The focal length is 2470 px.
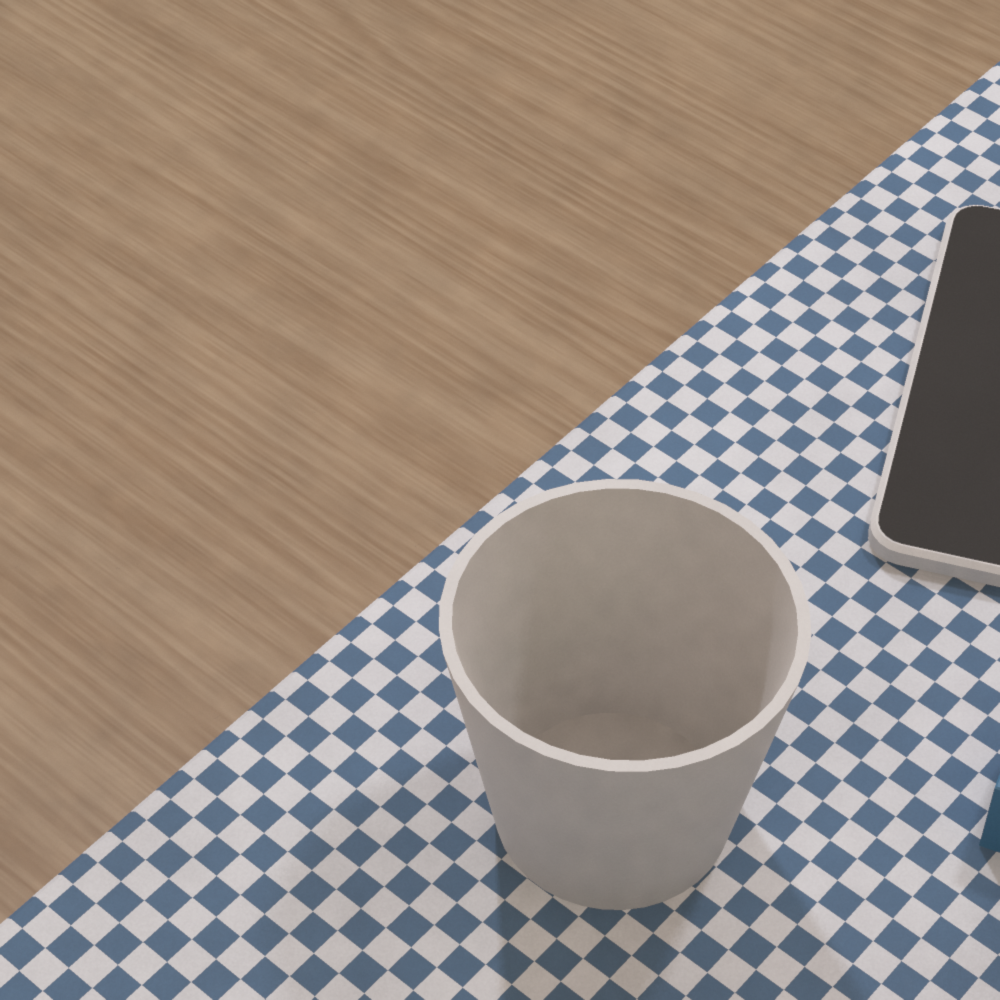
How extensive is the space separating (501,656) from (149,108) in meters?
1.587

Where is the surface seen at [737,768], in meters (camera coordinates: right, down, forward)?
(0.054, 0.061, 0.559)

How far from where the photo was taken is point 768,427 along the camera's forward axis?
28.08 inches

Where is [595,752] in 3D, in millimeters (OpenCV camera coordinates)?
(25, 65, 633)

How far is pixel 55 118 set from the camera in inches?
83.12

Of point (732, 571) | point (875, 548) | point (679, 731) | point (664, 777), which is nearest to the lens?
point (664, 777)

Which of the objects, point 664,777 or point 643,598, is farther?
point 643,598

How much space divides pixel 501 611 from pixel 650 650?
0.047m

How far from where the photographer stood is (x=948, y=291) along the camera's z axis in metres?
0.738

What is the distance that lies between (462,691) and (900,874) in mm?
133

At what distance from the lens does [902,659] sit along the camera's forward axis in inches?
25.91

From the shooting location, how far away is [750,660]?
59.9cm

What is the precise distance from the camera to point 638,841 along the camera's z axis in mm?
572

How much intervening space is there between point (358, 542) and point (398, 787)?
117.3 cm

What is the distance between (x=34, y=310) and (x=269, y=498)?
0.280 meters

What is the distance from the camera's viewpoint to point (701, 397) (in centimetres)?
72.1

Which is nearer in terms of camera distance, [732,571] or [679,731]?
[732,571]

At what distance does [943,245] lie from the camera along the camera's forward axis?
0.753 meters

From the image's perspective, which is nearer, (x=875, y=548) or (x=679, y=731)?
(x=679, y=731)

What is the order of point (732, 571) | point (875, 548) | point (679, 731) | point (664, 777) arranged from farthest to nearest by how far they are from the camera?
point (875, 548) > point (679, 731) > point (732, 571) > point (664, 777)

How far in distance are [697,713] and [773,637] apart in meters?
0.050

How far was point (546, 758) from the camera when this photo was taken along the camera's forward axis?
54.4 centimetres

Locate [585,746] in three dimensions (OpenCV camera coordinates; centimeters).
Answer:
(2.2, 6.3, 63.4)
